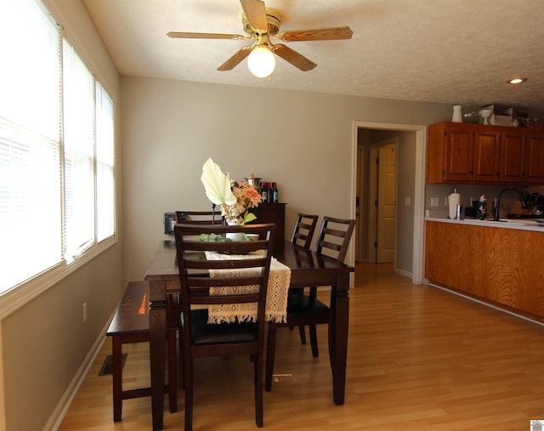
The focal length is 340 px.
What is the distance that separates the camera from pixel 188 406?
62.7 inches

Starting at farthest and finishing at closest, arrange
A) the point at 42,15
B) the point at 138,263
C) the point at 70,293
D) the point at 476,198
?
the point at 476,198 → the point at 138,263 → the point at 70,293 → the point at 42,15

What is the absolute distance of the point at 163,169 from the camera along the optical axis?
380 centimetres

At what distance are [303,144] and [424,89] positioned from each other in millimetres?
1540

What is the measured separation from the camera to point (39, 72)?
1.58 meters

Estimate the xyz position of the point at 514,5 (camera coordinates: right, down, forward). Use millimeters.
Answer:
(1606, -1389, 2229)

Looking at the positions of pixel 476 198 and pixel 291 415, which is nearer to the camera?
pixel 291 415

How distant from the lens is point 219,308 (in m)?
1.63

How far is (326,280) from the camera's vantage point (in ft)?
5.92

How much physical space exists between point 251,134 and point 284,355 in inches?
100

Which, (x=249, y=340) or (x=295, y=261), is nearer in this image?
(x=249, y=340)

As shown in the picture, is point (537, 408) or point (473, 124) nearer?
point (537, 408)

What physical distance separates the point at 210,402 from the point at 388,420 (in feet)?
3.19

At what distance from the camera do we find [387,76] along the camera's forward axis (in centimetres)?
357

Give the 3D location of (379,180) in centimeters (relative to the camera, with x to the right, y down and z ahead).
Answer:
(188, -61, 590)

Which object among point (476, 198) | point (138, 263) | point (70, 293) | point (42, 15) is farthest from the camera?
point (476, 198)

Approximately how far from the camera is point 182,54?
3.07 m

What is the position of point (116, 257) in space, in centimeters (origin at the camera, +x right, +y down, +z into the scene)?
(-157, 42, 341)

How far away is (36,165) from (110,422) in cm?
134

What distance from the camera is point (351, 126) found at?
430cm

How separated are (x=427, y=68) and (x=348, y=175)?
1485 millimetres

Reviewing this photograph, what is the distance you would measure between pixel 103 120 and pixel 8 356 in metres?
2.22

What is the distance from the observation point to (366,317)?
10.9 feet
